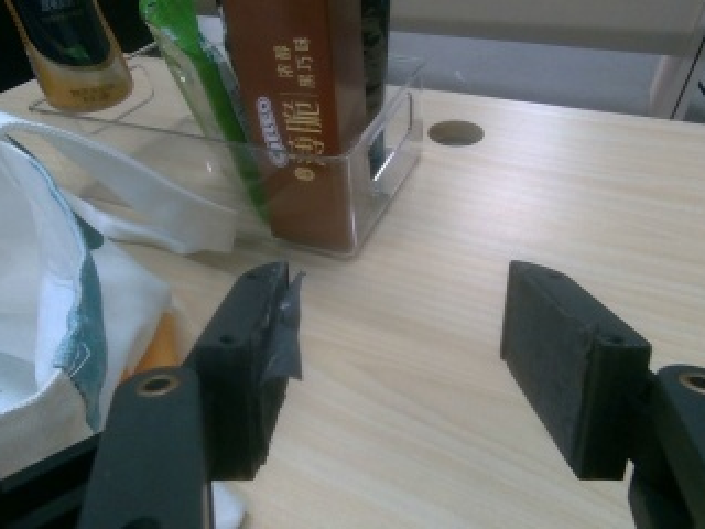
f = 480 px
Question: Of the point at (186, 247) and the point at (697, 111), which one is farther from the camera?
Answer: point at (697, 111)

Question: I need to know which is nearer the camera, the point at (150, 382) or the point at (582, 197).
Answer: point at (150, 382)

Question: the depth at the point at (448, 274) in m? Just the number.
Answer: 0.299

Question: the camera and the point at (479, 203) less than 0.18 metres apart?
Answer: no

Question: Checking: how far is the point at (62, 358) from my camera right now in m? Just the number.
Answer: 0.096

